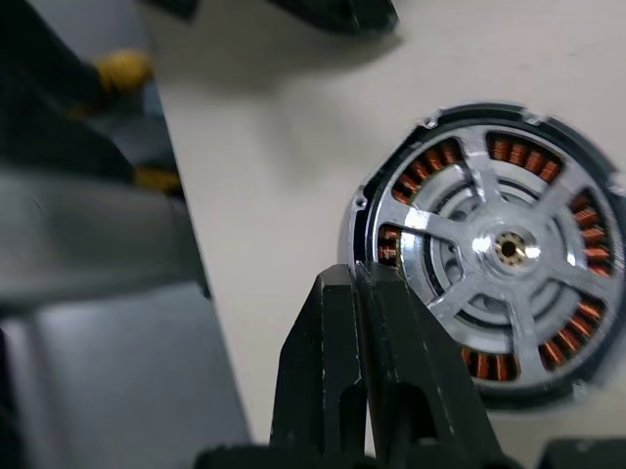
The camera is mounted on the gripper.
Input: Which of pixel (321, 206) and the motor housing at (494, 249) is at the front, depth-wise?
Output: The motor housing at (494, 249).
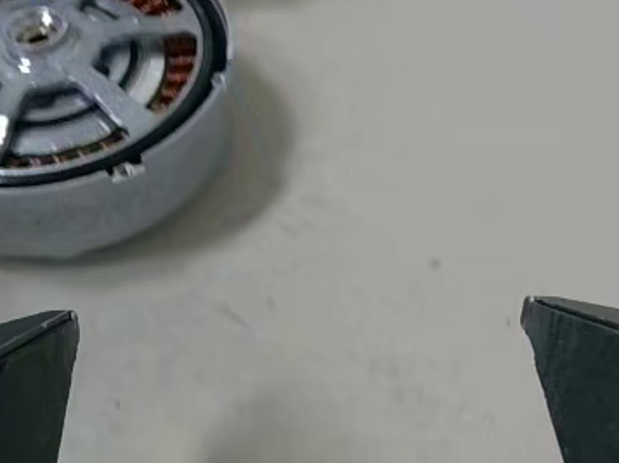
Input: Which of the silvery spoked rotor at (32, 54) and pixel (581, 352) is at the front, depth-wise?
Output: Pixel (581, 352).
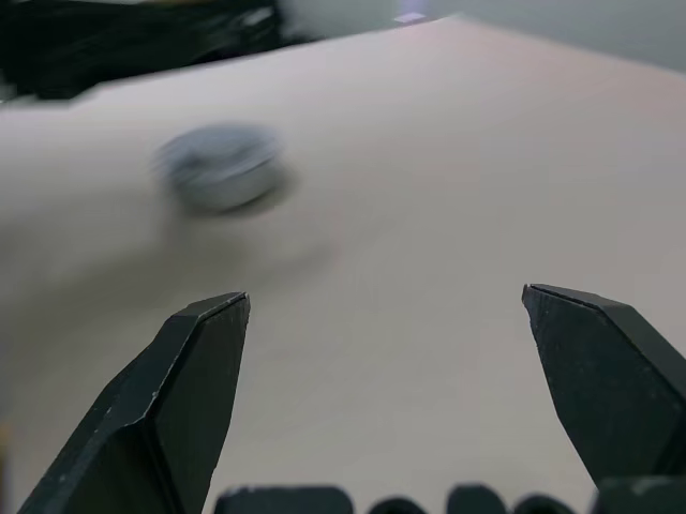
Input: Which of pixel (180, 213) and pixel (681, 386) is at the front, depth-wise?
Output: Pixel (681, 386).
